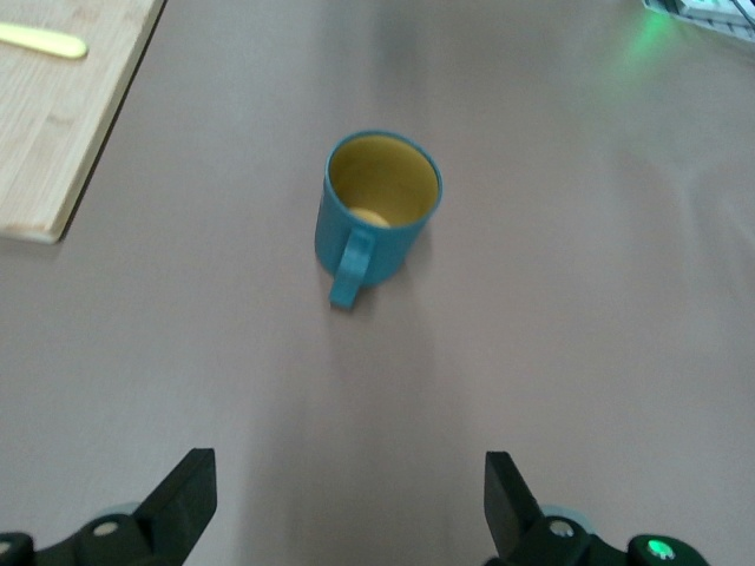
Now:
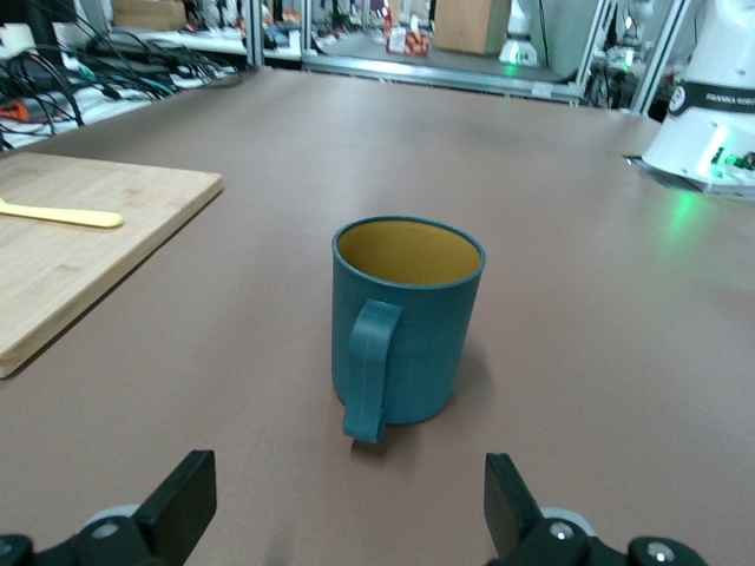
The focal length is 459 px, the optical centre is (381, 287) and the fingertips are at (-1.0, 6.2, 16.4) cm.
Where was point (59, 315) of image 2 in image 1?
[77, 180]
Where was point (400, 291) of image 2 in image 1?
[377, 230]
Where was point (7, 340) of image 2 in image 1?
[48, 212]
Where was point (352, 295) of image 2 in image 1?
[340, 221]
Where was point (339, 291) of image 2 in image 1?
[328, 214]
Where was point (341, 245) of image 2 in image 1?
[331, 166]
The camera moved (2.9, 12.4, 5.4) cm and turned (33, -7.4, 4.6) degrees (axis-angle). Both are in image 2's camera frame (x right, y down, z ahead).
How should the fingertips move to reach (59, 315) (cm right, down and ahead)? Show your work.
Same point in image 1: (77, 180)
Lens distortion: small
With the camera's turn undone = (77, 180) rotated by (-33, 7.4, -4.6) degrees = (148, 474)
Shift in y = 474 − 315 = 159 px
Pixels from centre = 474 − 287 = 187 px
Depth = (focal length × move down − pixels from centre × move ahead) / shift = (459 × 12.4 − 187 × 5.4) / 159 = (5691.6 − 1009.8) / 159 = 4681.8 / 159 = 29.4 cm
Right of the camera ≈ -20.9 cm
Down from the camera ≈ 1.8 cm
From the fingertips = (right, down, depth) − fingertips = (-20.9, 1.8, 29.4) − (-1.0, 6.2, 16.4) = (-19.9, -4.4, 13.0) cm
Would the fingertips close on that exact spot? no
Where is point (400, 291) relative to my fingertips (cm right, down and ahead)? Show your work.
Same point in image 1: (377, 230)
Lens distortion: small
With the camera's turn undone = (377, 230) rotated by (-33, 7.4, -4.6) degrees = (448, 509)
Shift in y = 509 − 291 = 218 px
Pixels from centre = 509 − 287 = 222 px
Depth = (focal length × move down − pixels from centre × move ahead) / shift = (459 × 12.4 − 222 × 5.4) / 218 = (5691.6 − 1198.8) / 218 = 4492.8 / 218 = 20.6 cm
Right of the camera = (x − centre x) × depth / focal length = (400 − 381) × 20.6 / 459 = 0.9 cm
Down from the camera = (y − centre y) × depth / focal length = (291 − 287) × 20.6 / 459 = 0.2 cm
From the fingertips = (right, down, depth) − fingertips = (0.9, 0.2, 20.6) − (-1.0, 6.2, 16.4) = (1.9, -6.0, 4.2) cm
Would the fingertips close on that exact spot? no
